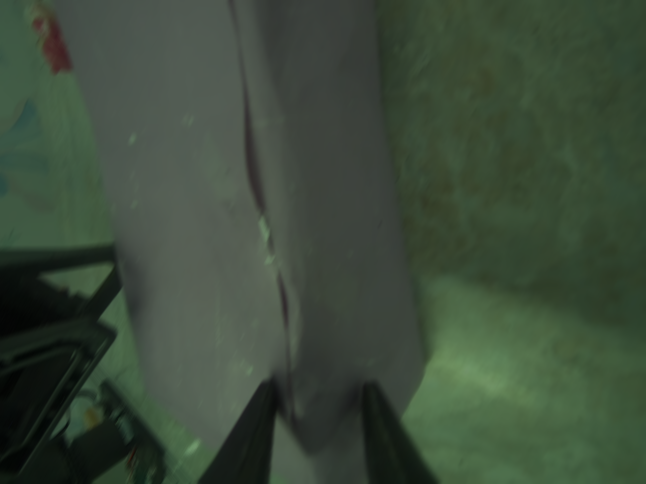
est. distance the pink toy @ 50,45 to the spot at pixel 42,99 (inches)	7.8
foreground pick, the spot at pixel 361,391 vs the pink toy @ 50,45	spot at pixel 361,391
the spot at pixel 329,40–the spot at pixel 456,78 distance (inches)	2.4
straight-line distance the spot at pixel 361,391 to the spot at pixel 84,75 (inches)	7.1
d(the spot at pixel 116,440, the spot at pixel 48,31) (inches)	19.5
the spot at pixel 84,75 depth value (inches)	5.1
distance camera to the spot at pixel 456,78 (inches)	4.5
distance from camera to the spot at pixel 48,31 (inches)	10.6
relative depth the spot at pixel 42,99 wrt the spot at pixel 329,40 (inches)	13.1
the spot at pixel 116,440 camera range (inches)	15.7
